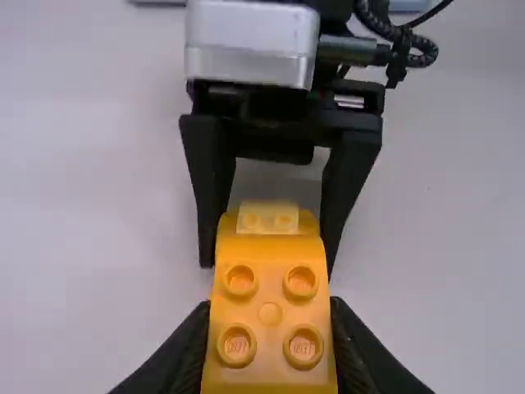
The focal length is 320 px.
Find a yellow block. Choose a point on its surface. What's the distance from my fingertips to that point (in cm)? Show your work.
Where the fingertips would meet: at (271, 316), depth: about 9.5 cm
Yellow block: at (271, 330), depth: about 8.1 cm
Forward = object depth - fingertip depth = 8.1 - 9.5 = -1.4 cm
Right of the fingertips: about 0.0 cm
Down from the fingertips: about -0.1 cm
Distance = sqrt(forward^2 + right^2 + down^2) = sqrt((-1.4)^2 + 0.0^2 + (-0.1)^2) = 1.4 cm
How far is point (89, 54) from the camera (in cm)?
32.7
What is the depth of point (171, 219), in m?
0.212
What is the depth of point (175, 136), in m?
0.256
